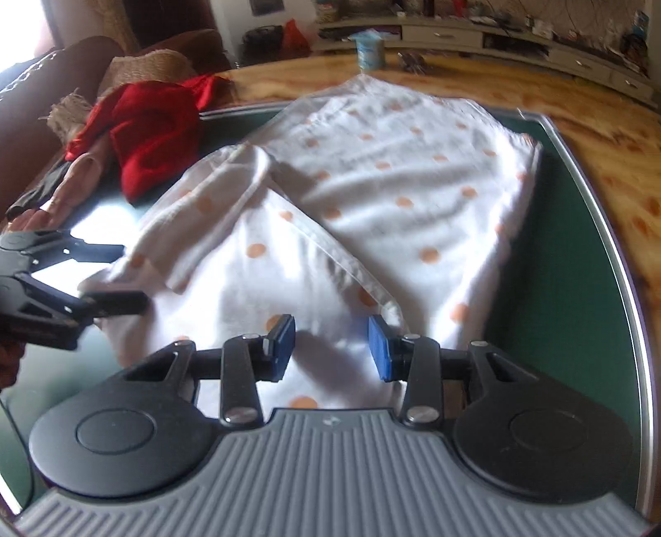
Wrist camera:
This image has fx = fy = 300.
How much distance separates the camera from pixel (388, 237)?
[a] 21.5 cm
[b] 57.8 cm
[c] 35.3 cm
[a] 21.5 cm
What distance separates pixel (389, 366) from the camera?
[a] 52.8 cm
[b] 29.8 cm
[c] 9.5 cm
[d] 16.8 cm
[c] 9.5 cm
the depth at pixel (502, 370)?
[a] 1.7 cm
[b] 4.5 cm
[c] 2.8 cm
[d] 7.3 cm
[d] 7.3 cm
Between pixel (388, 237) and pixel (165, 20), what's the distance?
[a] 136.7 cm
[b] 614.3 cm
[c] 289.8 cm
[c] 289.8 cm
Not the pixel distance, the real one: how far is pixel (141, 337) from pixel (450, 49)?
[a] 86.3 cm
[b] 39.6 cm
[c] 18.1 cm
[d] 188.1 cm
[d] 188.1 cm
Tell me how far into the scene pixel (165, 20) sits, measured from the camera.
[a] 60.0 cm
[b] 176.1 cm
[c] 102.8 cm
[b] 176.1 cm
